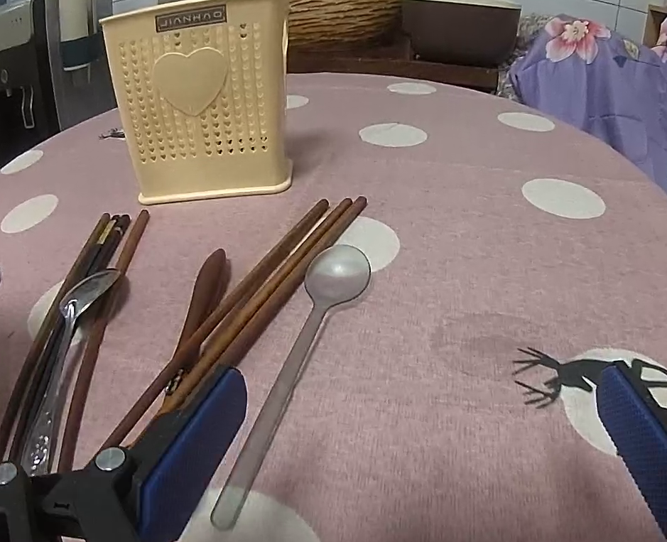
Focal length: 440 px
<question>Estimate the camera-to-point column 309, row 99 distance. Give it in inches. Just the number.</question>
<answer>22.0</answer>
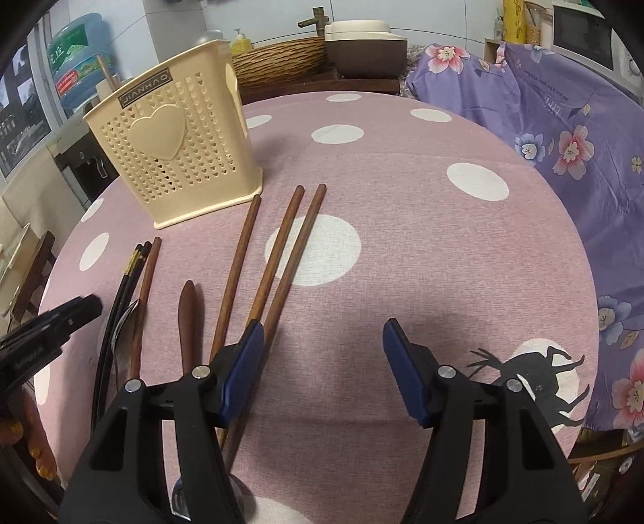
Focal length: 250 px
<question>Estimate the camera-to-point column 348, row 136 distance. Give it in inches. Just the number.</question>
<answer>11.8</answer>
